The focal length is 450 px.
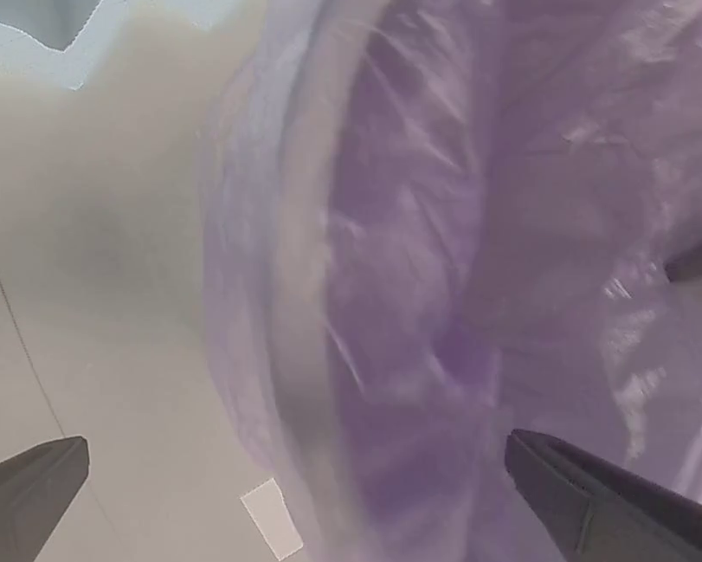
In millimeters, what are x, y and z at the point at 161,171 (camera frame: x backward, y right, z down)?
(-454, -207, -118)

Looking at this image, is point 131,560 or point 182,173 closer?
point 131,560

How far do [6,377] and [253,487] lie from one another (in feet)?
0.872

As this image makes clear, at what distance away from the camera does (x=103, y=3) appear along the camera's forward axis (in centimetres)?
47.0

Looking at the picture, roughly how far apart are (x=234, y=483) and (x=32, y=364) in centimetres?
22.9

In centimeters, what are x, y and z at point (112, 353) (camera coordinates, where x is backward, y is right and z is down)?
(-40.1, -23.0, 7.6)

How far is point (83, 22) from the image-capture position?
16.35 inches

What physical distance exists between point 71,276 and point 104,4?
0.373m

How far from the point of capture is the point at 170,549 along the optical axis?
0.374 metres

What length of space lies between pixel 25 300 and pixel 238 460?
0.267m

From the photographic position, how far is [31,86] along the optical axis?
42.4 cm

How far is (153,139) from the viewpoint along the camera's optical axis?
45.9cm

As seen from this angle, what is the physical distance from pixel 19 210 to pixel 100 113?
5.81 inches

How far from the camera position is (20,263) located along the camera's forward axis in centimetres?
38.9

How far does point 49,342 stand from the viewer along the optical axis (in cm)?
38.4

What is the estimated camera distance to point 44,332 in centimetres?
38.5

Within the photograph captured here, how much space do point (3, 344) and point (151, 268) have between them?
0.174 metres

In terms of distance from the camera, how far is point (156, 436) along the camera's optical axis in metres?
0.397

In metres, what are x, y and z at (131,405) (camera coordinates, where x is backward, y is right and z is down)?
(-0.396, -0.207, 0.124)

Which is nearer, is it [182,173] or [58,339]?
[58,339]
